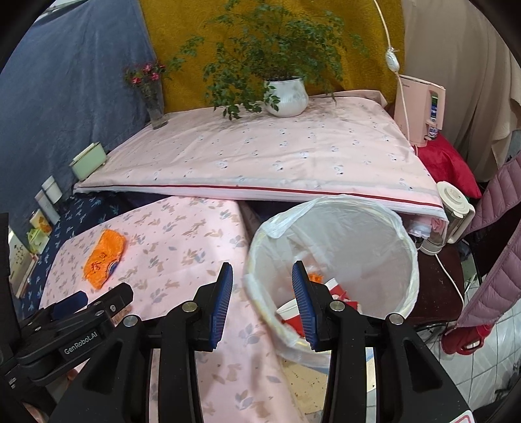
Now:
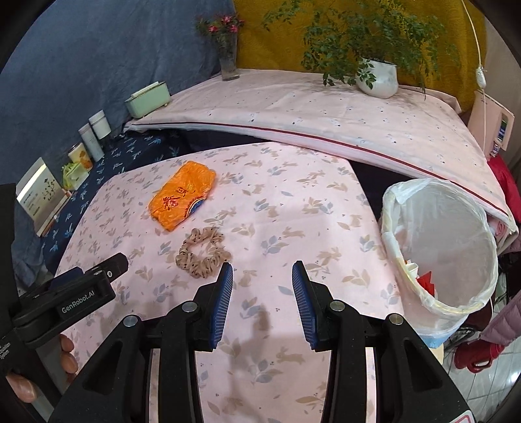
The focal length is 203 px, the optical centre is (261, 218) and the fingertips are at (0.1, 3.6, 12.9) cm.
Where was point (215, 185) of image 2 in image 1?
[126, 248]
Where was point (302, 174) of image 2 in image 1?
[187, 227]
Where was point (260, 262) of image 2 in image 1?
[148, 311]
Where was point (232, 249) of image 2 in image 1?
[133, 301]
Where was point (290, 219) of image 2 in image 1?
[171, 272]
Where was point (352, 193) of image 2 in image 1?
[226, 237]
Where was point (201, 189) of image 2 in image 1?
[115, 253]
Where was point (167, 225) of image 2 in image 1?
[96, 285]
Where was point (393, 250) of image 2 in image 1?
[250, 291]
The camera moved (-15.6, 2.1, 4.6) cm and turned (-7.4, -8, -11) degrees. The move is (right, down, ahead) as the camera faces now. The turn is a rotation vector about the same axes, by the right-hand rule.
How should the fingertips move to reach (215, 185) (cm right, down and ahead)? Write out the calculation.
Same point in image 1: (126, 248)
Lens distortion: too large to triangulate
Depth: about 35.6 cm
Right of the camera: about -8.4 cm
Down from the camera: about -5.9 cm
Offset = (right, down, depth) - fingertips = (-8.4, -5.9, 35.6) - (0.1, 3.6, 12.9) = (-8.5, -9.5, 22.7) cm
Between the fingers? no
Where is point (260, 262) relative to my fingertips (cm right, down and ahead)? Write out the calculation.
Same point in image 1: (148, 311)
Lens distortion: too large to triangulate
Depth: about 24.8 cm
Right of the camera = (x - centre x) * depth / focal length = (260 - 261) * 24.8 / 203 = -0.1 cm
Down from the camera = (y - centre y) * depth / focal length = (262 - 218) * 24.8 / 203 = 5.4 cm
Offset = (right, down, depth) - fingertips = (-0.1, 5.4, 24.8) - (0.1, 3.6, 12.9) = (-0.2, 1.8, 11.9) cm
Between the fingers? no
